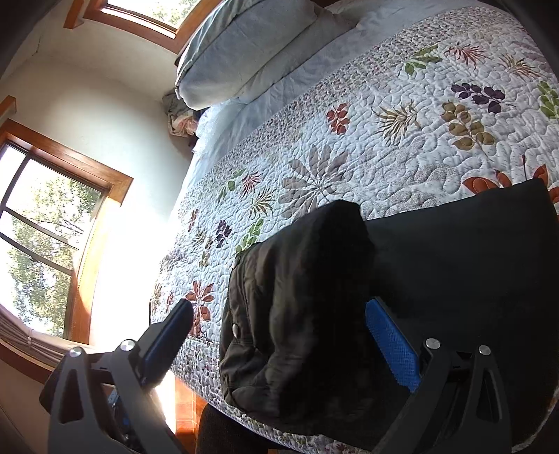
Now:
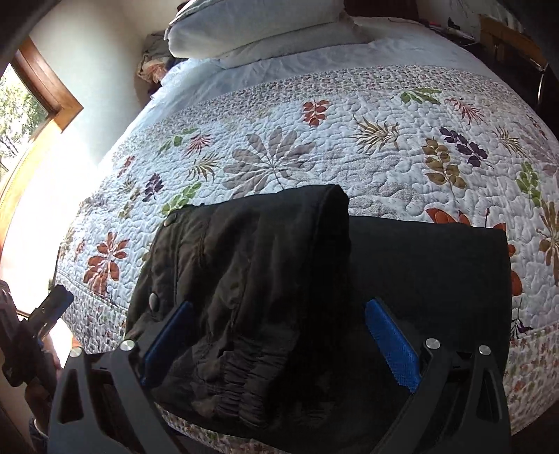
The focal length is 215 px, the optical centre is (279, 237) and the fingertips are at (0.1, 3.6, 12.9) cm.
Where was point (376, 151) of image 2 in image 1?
[402, 138]
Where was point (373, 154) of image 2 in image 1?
[400, 142]
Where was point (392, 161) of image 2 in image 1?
[418, 143]
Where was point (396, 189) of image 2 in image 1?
[429, 171]
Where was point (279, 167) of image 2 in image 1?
[324, 184]
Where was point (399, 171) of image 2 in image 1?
[427, 151]
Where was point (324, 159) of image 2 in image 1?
[359, 163]
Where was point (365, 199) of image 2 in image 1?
[404, 192]
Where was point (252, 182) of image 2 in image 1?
[305, 206]
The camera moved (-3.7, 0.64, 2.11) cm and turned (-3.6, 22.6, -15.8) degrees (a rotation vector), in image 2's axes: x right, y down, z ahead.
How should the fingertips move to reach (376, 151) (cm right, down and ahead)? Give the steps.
Same point in image 1: (402, 138)
Lens distortion: too large to triangulate
Depth by eye ≈ 26.7 cm
Right of the camera ≈ 13.9 cm
Down from the camera ≈ -12.4 cm
From the fingertips = (right, down, depth) − fingertips = (13.9, -12.4, 26.7) − (0.1, 3.6, 12.9) = (13.8, -16.0, 13.8) cm
Is that point where the fingertips would close? no
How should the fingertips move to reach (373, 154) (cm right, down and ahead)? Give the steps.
Same point in image 1: (400, 142)
Lens distortion: too large to triangulate
Depth by eye ≈ 26.7 cm
Right of the camera ≈ 13.3 cm
Down from the camera ≈ -11.8 cm
From the fingertips = (right, down, depth) − fingertips = (13.3, -11.8, 26.7) − (0.1, 3.6, 12.9) = (13.2, -15.4, 13.8) cm
Is that point where the fingertips would close? no
